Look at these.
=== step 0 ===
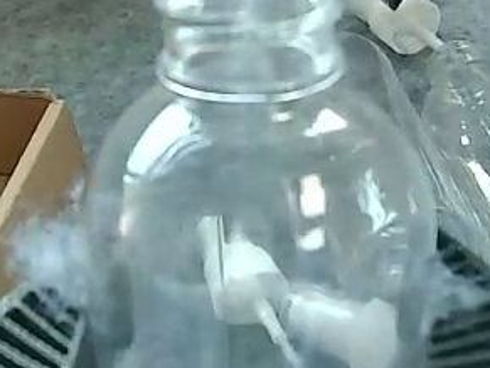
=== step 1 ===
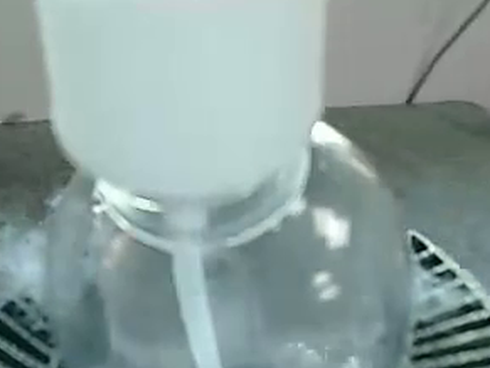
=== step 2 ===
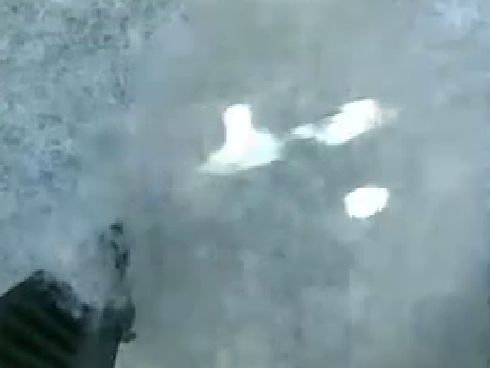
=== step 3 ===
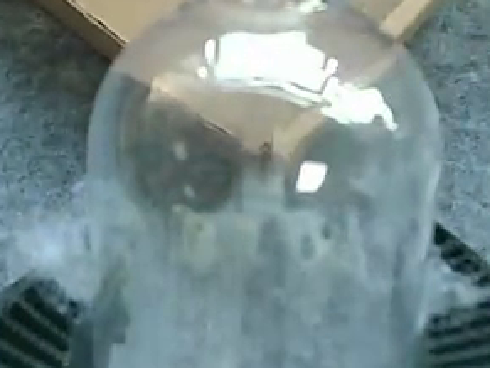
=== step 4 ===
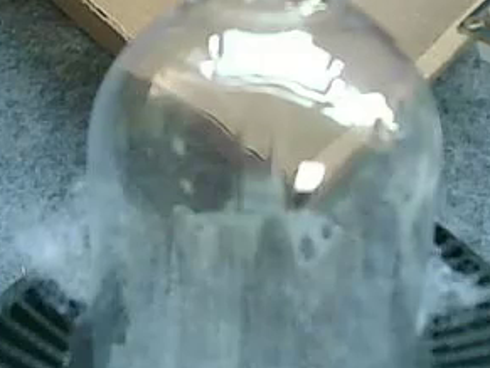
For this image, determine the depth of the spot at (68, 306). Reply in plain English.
The spot at (68, 306) sits 11.3cm from the camera.
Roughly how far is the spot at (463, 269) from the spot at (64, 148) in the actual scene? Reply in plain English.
Measured in 3D, the distance from the spot at (463, 269) to the spot at (64, 148) is 14.1cm.
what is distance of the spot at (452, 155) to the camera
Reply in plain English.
The camera sees the spot at (452, 155) at a depth of 22.7cm.
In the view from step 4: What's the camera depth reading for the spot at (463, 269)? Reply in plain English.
The image puts the spot at (463, 269) at a depth of 11.7cm.
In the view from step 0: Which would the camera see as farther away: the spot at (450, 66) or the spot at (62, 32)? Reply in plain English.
Comparing the spot at (450, 66) with the spot at (62, 32), the object at greater depth is the spot at (62, 32).
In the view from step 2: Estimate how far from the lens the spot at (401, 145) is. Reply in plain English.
The range from the camera to the spot at (401, 145) is 11.1cm.
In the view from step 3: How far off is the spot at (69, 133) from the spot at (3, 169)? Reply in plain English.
The distance from the spot at (3, 169) to the spot at (69, 133) is 2.2cm.
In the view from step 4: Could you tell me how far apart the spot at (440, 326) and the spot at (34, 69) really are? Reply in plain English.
The straight-line distance between the spot at (440, 326) and the spot at (34, 69) is 16.4cm.
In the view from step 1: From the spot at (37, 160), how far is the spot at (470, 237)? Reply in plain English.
Taking depth into account, the spot at (37, 160) and the spot at (470, 237) are 28.7cm apart.
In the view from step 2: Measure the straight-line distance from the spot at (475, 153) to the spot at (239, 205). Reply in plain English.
The spot at (475, 153) and the spot at (239, 205) are 3.4cm apart.
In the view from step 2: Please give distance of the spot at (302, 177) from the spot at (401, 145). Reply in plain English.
distance from the spot at (302, 177) to the spot at (401, 145) is roughly 1.5cm
